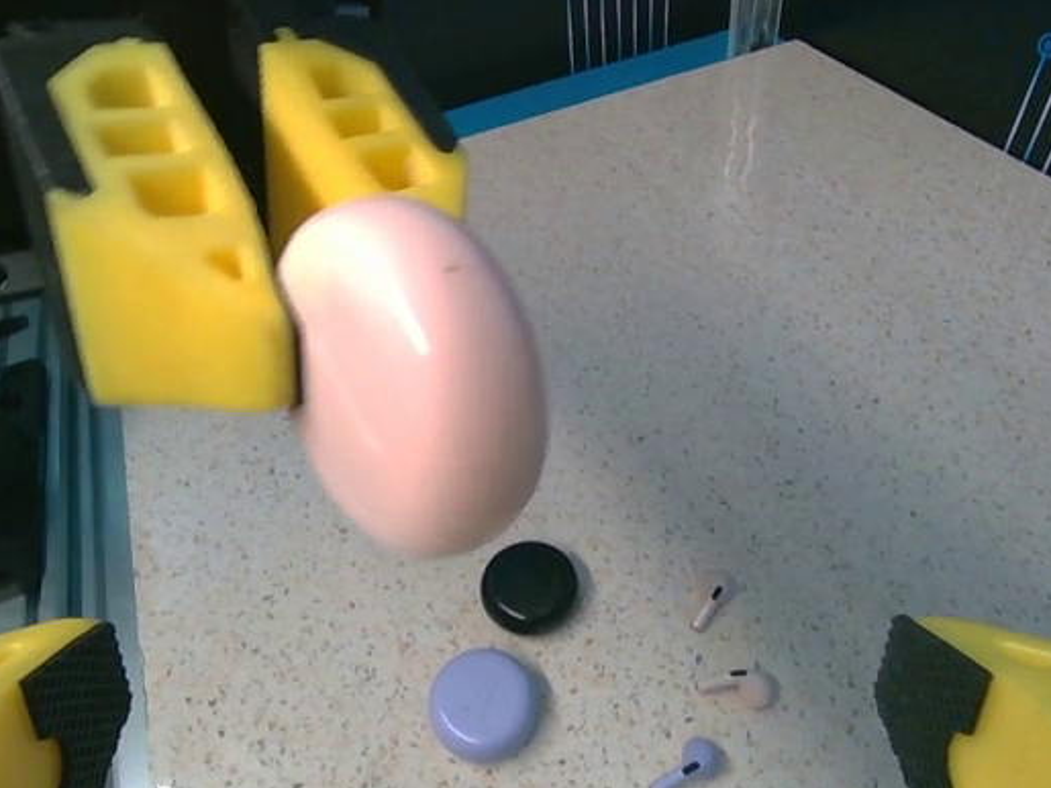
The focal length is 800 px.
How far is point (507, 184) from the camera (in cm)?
68.7
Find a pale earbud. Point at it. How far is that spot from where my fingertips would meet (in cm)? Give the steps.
Where the fingertips would meet: pixel (500, 660), depth ≈ 9.3 cm
Pale earbud: pixel (756, 686), depth ≈ 35.5 cm
Ahead = object depth - fingertip depth = 35.5 - 9.3 = 26.2 cm
Right of the fingertips ≈ 11.8 cm
Down from the fingertips ≈ 11.0 cm
Total distance = sqrt(ahead^2 + right^2 + down^2) = sqrt(26.2^2 + 11.8^2 + 11.0^2) = 30.8 cm
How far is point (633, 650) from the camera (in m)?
0.382
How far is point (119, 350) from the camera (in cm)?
11.2
